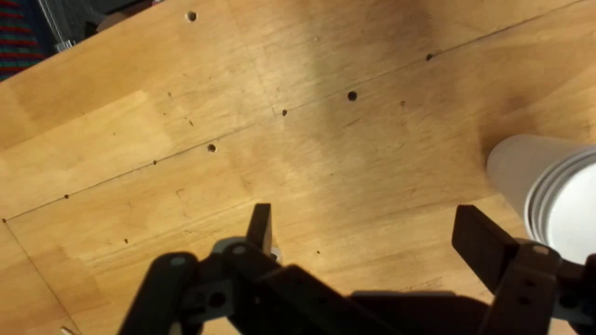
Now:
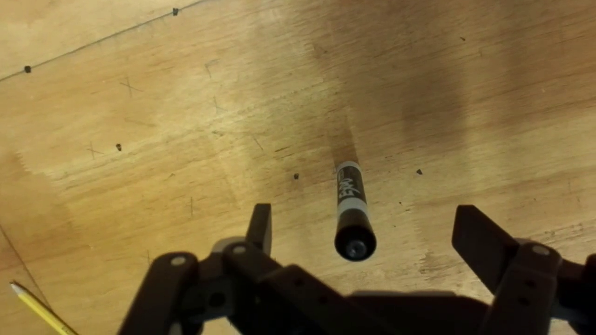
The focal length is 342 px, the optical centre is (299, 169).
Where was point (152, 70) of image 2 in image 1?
[143, 195]
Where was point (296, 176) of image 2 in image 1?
hidden
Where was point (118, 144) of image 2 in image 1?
[125, 239]
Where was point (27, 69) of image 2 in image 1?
[66, 196]
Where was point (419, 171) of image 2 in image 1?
[317, 251]
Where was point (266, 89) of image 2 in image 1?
[215, 205]
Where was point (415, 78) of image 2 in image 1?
[306, 197]
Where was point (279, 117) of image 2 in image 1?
[225, 221]
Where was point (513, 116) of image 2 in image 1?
[370, 217]
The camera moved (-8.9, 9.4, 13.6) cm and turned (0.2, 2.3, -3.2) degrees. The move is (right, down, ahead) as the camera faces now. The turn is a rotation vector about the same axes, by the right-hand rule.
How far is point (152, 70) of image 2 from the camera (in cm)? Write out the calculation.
Same point in image 1: (143, 195)
Lens distortion: small
Corrected for the turn = (143, 195) rotated by (-0.2, -2.3, 3.2) degrees = (125, 187)
Disparity in y = 187 - 70 = 117 px
Pixels from centre = 187 - 169 = 18 px
Depth = (focal length · move down - pixels from centre · move ahead) / disparity = (342 · 9.4 - 18 · 13.6) / 117 = (3214.8 - 244.8) / 117 = 2970 / 117 = 25.4 cm
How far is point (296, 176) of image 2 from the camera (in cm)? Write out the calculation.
Same point in image 1: hidden, so can't triangulate
Depth by eye ≈ 26.3 cm
